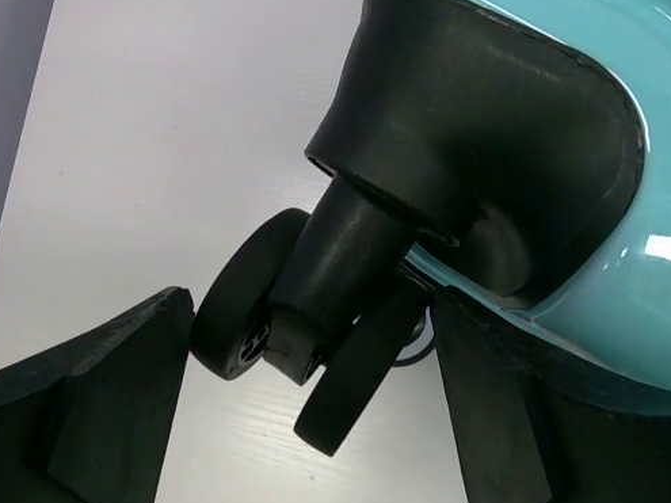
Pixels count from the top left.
Query: does the camera sit more than 200mm from the surface at (293, 415)
Result: Yes.
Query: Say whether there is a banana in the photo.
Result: No, there is no banana in view.
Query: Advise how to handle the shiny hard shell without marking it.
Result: Grip gently and avoid scraping.
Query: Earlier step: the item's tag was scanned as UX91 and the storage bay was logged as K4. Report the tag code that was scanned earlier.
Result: The scanned tag code was UX91.
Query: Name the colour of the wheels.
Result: The wheels are black.
Query: distance from camera to the surface at (517, 399)? No need to be exact.
Result: 86mm.
